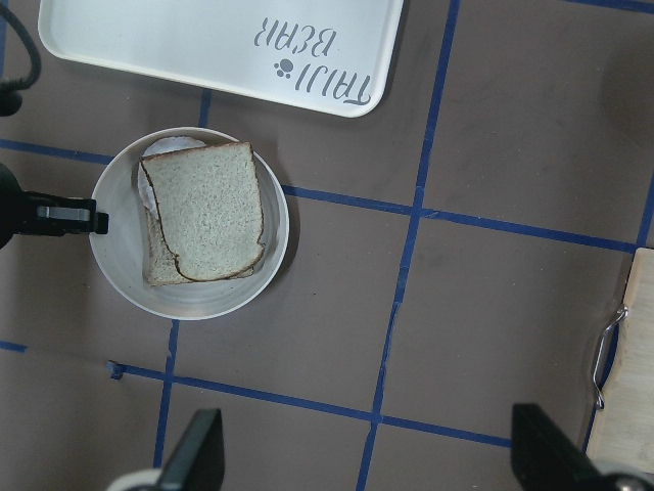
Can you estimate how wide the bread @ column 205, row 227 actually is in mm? 126 millimeters
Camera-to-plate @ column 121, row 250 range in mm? 525 millimeters
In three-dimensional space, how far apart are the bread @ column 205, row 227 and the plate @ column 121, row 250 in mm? 110 millimeters
